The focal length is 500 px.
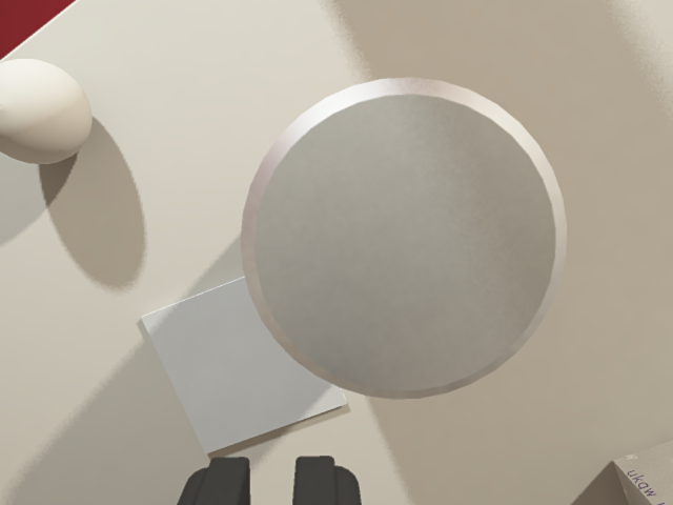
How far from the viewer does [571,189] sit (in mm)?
214

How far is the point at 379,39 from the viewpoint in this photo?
0.677ft

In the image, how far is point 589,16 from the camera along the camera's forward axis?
202mm

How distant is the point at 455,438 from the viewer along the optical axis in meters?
0.235

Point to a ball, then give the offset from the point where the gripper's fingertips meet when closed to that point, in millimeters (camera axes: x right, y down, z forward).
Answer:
[41, 113], offset (-92, -105, 68)

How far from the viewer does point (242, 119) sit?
214 millimetres

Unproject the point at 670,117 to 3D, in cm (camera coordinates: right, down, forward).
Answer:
(13.9, -5.6, 20.8)

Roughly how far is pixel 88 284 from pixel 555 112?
0.717 ft

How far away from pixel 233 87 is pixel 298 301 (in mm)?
133

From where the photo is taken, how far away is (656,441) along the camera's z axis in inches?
9.12

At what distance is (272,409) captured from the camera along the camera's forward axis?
23.2cm

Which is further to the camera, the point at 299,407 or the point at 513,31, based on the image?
the point at 299,407

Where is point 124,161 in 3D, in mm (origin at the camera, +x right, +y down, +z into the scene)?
(-93, -40, 218)

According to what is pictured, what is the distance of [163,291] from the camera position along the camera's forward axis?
0.746 ft

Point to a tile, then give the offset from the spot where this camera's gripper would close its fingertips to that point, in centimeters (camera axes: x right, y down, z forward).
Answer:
(233, 368), offset (-3.3, -0.1, 11.7)

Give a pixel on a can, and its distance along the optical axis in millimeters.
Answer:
(403, 238), 109 millimeters

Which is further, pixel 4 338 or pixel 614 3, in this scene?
pixel 4 338

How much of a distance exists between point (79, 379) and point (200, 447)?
6.6 cm

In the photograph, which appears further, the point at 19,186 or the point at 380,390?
the point at 19,186

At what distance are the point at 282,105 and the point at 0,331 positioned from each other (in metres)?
0.168
